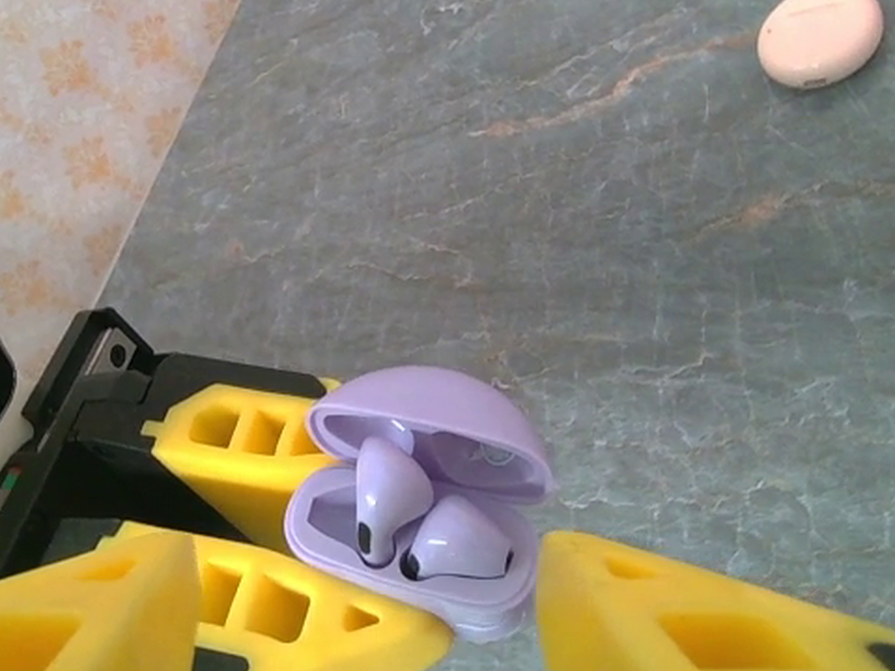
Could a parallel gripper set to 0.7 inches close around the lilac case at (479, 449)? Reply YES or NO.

NO

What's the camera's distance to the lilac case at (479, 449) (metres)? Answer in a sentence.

The camera sees the lilac case at (479, 449) at a depth of 0.132 metres.

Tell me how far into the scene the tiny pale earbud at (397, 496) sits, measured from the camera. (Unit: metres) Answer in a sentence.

The distance from the camera to the tiny pale earbud at (397, 496) is 0.125 metres.

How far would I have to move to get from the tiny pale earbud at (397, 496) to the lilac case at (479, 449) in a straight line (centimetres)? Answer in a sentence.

The actual distance between the tiny pale earbud at (397, 496) and the lilac case at (479, 449) is close to 1.8 centimetres.

